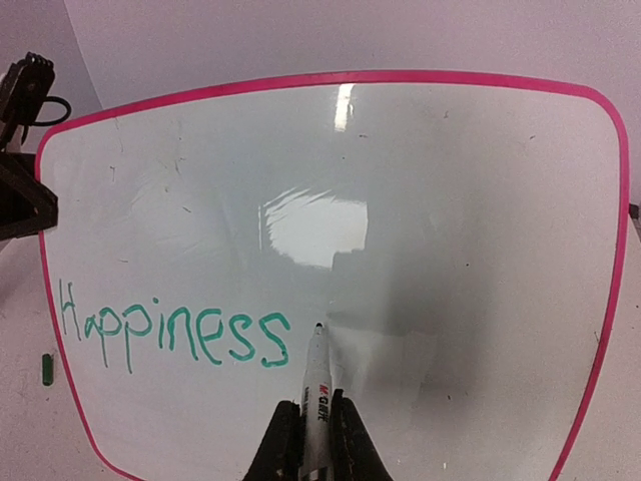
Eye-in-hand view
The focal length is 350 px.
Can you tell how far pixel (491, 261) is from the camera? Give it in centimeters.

13.9 cm

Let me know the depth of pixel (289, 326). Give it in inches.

6.4 in

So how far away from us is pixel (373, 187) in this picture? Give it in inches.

5.7 in

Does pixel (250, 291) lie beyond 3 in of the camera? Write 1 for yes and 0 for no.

1

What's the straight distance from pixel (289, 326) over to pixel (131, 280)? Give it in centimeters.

9.7 cm

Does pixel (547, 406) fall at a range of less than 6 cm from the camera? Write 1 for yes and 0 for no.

0

